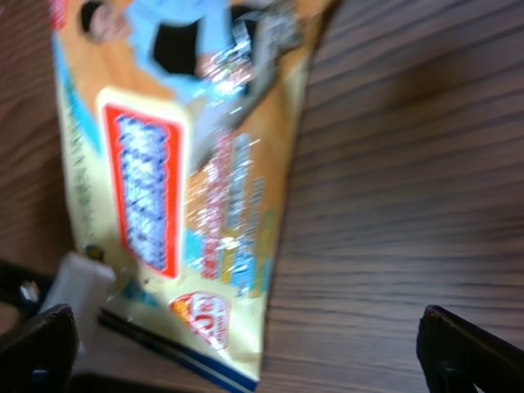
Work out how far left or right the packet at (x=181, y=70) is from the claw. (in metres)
left 0.024 m
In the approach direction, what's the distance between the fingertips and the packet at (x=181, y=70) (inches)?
2.7 in
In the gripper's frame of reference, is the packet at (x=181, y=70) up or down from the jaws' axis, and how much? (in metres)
up 0.058 m
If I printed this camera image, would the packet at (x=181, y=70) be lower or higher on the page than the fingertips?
higher
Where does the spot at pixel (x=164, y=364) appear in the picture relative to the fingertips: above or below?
below
